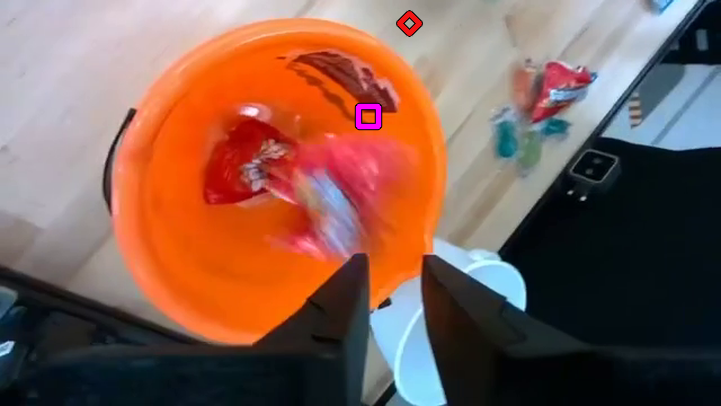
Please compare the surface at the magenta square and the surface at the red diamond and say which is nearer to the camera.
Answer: the surface at the magenta square
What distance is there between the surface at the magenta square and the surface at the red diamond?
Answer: approx. 13.4 centimetres
